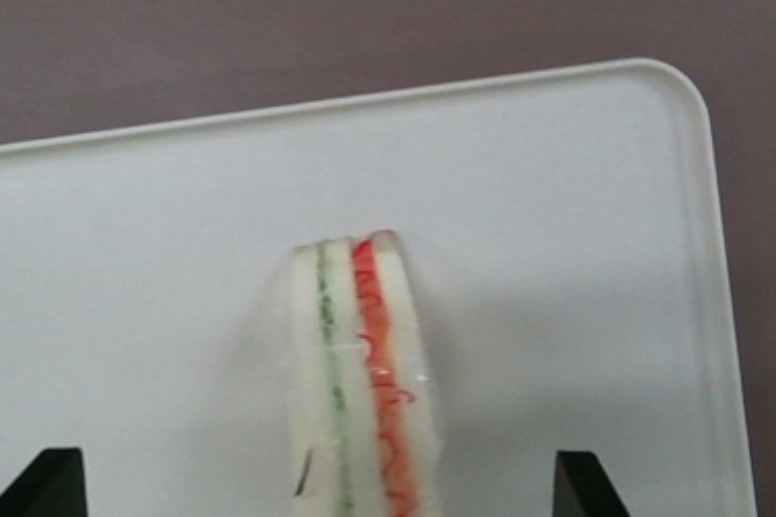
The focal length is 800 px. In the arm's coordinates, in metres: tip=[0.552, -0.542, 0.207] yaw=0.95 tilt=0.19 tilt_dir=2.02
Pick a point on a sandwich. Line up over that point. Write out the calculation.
Sandwich: at (364, 413)
Going straight down, the gripper lands at: (318, 332)
Offset right in the picture ≈ 0.018 m
Offset up in the picture ≈ -0.028 m
Picture right, in the arm's axes = (cos(yaw), sin(yaw)) = (cos(0.95), sin(0.95)) = (0.582, 0.813)
Picture up, in the arm's axes = (-sin(yaw), cos(yaw)) = (-0.813, 0.582)
Move = offset right · picture right + offset up · picture up = 0.018 · (0.582, 0.813) + (-0.028) · (-0.813, 0.582) = (0.033, -0.002) m
Target = tip + move = (0.552, -0.542) + (0.033, -0.002) = (0.585, -0.544) m
Distance to move = √(0.033² + (-0.002)²) = 0.033 m
Already lined up (within 0.02 m)? 0.033 ≥ 0.02, so no
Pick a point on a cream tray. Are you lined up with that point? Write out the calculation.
Cream tray: at (93, 300)
Going straight down, the gripper lands at: (318, 332)
Offset right in the picture ≈ -0.101 m
Offset up in the picture ≈ 0.012 m
Picture right, in the arm's axes = (cos(yaw), sin(yaw)) = (cos(0.95), sin(0.95)) = (0.582, 0.813)
Picture up, in the arm's axes = (-sin(yaw), cos(yaw)) = (-0.813, 0.582)
Move = offset right · picture right + offset up · picture up = -0.101 · (0.582, 0.813) + 0.012 · (-0.813, 0.582) = (-0.069, -0.075) m
Target = tip + move = (0.552, -0.542) + (-0.069, -0.075) = (0.483, -0.617) m
Distance to move = √((-0.069)² + (-0.075)²) = 0.102 m
Lined up (within 0.02 m)? 0.102 ≥ 0.02, so no
